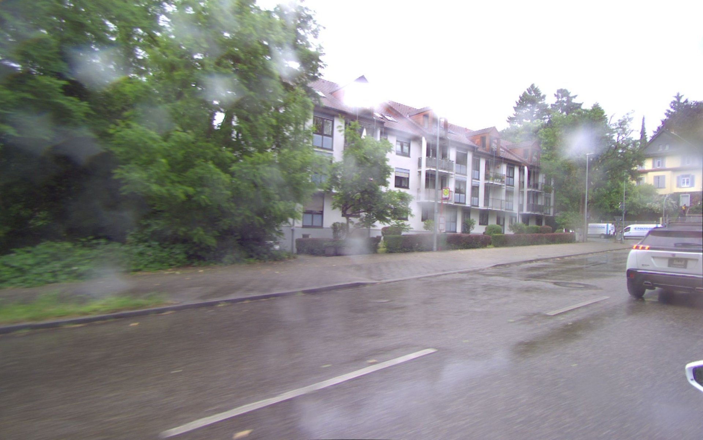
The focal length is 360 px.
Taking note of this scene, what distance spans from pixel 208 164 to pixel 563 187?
41.7m

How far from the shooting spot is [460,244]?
71.8 feet

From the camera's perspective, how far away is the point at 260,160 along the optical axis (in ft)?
37.1

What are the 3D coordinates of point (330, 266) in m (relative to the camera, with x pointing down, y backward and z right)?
(1.26, -10.94, -0.73)

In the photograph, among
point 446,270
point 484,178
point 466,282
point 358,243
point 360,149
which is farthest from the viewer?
point 484,178

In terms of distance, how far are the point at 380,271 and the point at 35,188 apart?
14.6 meters

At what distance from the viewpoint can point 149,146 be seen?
32.0ft

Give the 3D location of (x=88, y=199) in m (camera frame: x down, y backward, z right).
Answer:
(-0.82, -13.27, -9.78)

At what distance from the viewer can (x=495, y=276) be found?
33.8ft

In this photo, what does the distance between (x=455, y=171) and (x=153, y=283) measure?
30811mm

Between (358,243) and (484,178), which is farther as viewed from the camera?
(484,178)

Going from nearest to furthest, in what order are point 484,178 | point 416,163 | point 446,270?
1. point 446,270
2. point 416,163
3. point 484,178

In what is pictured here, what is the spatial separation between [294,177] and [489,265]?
7721 mm

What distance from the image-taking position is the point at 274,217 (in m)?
12.3

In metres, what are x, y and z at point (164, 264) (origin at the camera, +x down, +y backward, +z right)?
(1.15, -10.32, -5.41)

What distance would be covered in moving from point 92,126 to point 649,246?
15.6 m

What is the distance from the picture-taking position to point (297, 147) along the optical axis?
1329 cm

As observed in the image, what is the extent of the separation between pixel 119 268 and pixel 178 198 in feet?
7.97

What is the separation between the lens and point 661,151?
6158cm

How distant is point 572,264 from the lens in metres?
8.13

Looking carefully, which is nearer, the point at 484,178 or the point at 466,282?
the point at 466,282

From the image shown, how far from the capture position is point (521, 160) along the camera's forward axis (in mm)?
43907

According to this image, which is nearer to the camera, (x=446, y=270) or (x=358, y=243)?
(x=446, y=270)
